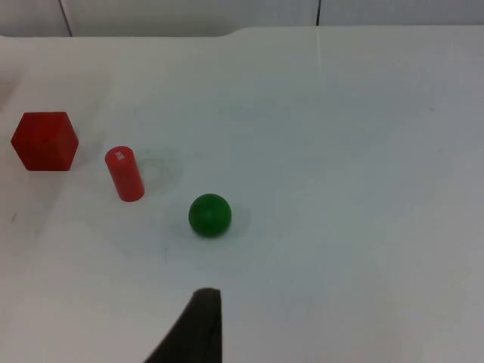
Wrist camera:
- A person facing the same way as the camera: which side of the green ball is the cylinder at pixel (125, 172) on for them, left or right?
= left
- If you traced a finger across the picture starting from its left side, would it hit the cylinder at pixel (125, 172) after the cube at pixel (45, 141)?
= yes
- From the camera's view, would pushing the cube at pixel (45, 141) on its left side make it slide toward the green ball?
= yes
